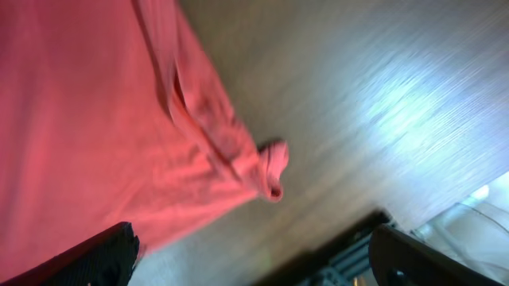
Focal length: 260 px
To bring the tool in line with the T-shirt @ 128,147, nudge it left.
